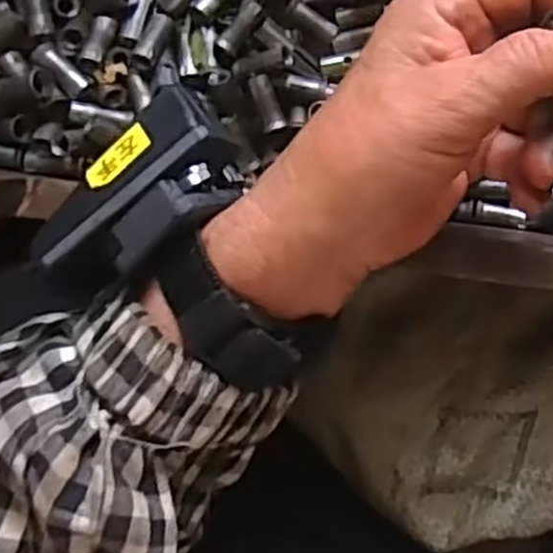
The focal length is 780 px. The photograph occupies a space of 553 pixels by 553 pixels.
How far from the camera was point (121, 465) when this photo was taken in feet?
0.889

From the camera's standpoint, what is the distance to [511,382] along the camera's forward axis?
352mm

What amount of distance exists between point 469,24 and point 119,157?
0.123 m

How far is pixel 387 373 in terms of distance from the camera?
37.1 centimetres

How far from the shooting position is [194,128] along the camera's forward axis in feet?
0.840

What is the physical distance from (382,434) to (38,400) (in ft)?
0.513

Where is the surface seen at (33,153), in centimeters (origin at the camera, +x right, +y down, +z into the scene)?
(-9.7, -5.2, 33.9)

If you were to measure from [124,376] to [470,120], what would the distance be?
135mm

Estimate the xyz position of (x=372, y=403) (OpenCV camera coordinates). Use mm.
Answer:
(46, 57, 371)

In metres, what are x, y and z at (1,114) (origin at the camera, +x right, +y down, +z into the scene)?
(-0.110, -0.068, 0.340)

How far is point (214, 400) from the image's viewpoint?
27.2 cm

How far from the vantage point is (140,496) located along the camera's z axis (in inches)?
10.75

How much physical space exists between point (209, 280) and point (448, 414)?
0.155m

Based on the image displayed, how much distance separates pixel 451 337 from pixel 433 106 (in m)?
0.168

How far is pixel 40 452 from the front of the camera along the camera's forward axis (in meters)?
0.268

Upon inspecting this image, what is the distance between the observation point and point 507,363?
35.4 centimetres

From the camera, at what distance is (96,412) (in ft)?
0.882
